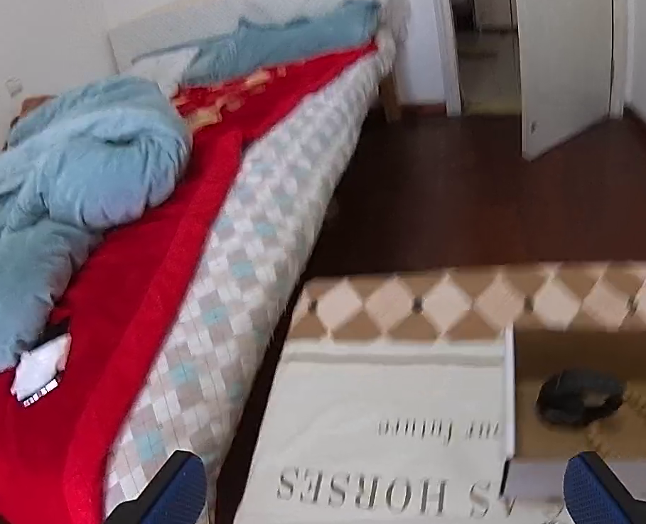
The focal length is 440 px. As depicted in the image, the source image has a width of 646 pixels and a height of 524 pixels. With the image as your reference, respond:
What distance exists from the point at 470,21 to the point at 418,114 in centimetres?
284.5

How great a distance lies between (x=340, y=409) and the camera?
0.38 metres

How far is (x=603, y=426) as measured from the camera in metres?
0.29

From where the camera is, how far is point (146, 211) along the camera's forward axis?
0.73 m

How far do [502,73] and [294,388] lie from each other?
2887 millimetres

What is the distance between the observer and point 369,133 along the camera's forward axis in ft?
6.83

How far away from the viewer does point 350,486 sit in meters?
0.32

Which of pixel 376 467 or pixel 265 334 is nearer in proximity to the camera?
pixel 376 467

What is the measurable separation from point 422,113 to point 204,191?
1720 mm

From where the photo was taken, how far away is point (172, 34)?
6.591ft

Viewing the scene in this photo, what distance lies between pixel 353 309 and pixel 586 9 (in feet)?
5.91

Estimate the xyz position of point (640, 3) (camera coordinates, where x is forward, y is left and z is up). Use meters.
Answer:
(1.326, -1.343, 1.267)

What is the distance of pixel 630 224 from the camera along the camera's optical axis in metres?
1.14

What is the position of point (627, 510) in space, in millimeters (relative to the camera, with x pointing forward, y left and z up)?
(62, -61, -49)

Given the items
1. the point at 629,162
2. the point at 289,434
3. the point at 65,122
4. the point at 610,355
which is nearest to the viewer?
the point at 610,355

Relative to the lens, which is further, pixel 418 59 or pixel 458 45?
pixel 458 45

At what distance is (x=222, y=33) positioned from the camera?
195.2cm

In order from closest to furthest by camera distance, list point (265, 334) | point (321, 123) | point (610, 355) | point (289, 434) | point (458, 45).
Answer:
point (610, 355), point (289, 434), point (265, 334), point (321, 123), point (458, 45)

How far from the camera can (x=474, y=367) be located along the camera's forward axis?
381 mm

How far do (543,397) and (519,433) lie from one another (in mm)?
36

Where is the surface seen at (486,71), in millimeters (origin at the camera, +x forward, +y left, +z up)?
(2684, -1075, 1369)

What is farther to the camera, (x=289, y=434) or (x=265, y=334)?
(x=265, y=334)

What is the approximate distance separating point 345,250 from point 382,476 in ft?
3.46
